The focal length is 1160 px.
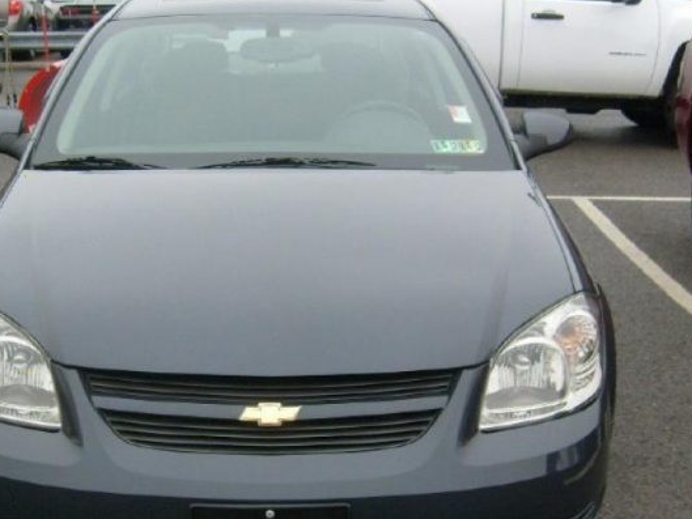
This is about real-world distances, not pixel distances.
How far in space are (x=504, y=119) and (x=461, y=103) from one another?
163mm

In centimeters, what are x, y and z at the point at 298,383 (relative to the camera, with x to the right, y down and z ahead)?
(-11, 28, 263)

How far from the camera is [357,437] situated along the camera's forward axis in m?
2.62

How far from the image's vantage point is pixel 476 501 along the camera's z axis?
2.60m

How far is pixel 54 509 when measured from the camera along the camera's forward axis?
256cm

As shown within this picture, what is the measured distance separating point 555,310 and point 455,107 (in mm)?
1336

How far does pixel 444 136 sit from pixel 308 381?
5.04 feet

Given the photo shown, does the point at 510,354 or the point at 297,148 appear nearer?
the point at 510,354

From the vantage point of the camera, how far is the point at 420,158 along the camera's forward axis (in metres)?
3.82

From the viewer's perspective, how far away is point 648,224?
7789 mm

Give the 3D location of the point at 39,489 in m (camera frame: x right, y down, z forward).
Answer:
(-0.69, 0.52, 2.56)

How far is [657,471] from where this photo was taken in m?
3.94

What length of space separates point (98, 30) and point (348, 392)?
2260 mm

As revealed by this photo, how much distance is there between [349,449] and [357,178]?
125 cm

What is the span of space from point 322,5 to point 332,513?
2473 mm

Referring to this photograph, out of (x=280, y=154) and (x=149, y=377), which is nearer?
(x=149, y=377)

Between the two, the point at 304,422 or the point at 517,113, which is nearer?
the point at 304,422

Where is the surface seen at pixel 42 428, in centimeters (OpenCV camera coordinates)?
(-70, 39, 265)

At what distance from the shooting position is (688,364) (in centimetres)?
505

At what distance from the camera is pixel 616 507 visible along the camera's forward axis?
3.66 meters

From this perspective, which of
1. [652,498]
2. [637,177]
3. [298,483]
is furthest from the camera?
[637,177]

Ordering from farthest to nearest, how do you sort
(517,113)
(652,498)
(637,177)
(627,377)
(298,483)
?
(517,113) → (637,177) → (627,377) → (652,498) → (298,483)

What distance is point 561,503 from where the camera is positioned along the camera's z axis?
273 cm
